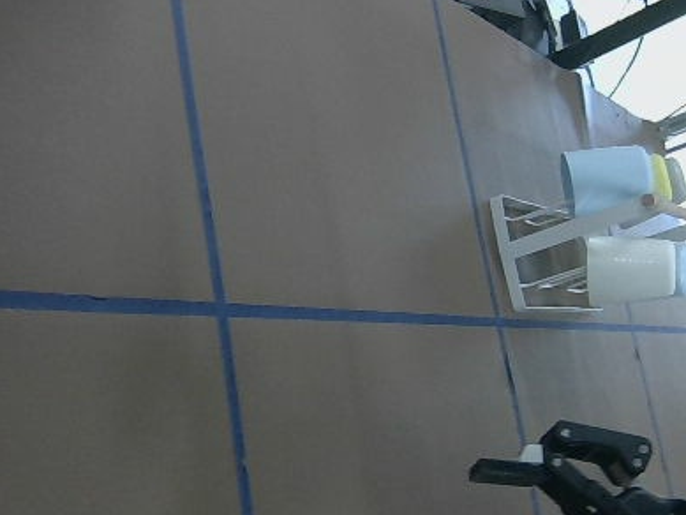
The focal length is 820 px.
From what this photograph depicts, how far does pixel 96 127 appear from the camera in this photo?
51.5 centimetres

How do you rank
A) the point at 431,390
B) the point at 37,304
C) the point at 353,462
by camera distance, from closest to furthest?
the point at 37,304, the point at 353,462, the point at 431,390

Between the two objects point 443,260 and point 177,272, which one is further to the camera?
point 443,260

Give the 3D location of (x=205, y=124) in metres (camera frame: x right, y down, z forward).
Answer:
(-0.098, -0.095, 0.594)

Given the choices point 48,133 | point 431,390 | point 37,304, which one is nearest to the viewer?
point 37,304

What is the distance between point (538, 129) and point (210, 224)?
65.6 cm

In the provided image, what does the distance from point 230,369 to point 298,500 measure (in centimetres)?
10.3

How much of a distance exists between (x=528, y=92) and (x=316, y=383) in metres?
0.654

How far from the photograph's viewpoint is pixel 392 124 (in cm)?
80.0

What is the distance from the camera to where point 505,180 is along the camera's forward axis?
0.969 metres

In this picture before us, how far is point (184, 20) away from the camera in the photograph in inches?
24.04

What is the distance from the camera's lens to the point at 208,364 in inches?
20.84

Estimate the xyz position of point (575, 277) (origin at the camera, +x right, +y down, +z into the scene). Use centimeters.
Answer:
(27.7, 2.4, 97.6)

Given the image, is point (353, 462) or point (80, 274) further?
point (353, 462)

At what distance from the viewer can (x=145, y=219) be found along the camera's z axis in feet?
1.718

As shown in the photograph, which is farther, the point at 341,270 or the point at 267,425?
the point at 341,270

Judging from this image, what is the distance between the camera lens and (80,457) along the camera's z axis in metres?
0.438

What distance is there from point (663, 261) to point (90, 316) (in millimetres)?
604

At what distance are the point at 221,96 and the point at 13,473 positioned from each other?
318 millimetres

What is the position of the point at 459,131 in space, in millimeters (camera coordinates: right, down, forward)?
(129, -139, 915)

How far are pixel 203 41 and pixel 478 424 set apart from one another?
1.379ft

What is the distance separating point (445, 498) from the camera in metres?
0.691

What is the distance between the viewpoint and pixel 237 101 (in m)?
0.630
